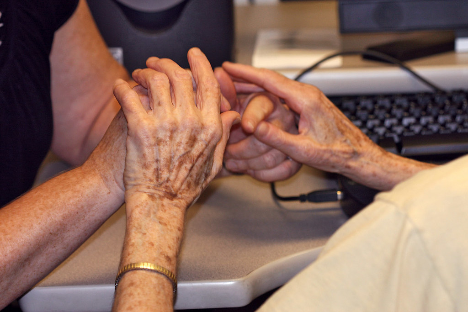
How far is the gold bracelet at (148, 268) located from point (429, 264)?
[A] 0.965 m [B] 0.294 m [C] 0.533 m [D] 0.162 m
[B]
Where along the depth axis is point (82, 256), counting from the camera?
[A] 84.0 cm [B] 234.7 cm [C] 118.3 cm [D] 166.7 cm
[A]
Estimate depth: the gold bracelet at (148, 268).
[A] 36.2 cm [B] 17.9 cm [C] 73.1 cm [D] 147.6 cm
[C]
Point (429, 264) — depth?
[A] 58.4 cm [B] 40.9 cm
[A]
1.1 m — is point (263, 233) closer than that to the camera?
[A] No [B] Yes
[B]
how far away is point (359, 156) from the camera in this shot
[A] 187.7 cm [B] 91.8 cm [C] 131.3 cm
[B]
